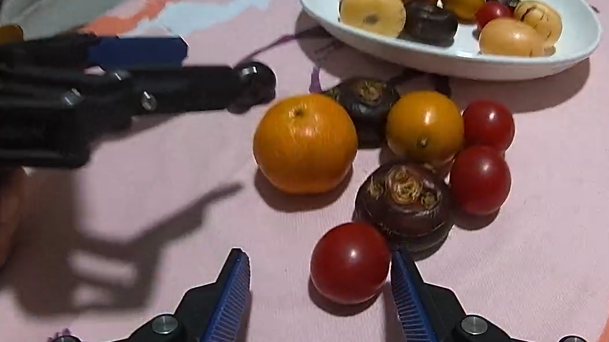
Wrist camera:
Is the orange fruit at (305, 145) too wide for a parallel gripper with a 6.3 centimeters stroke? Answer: no
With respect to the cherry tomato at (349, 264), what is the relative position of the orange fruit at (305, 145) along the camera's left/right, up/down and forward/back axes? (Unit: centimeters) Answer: left: 1.6 centimeters, up: 4.2 centimeters, forward: 2.4 centimeters
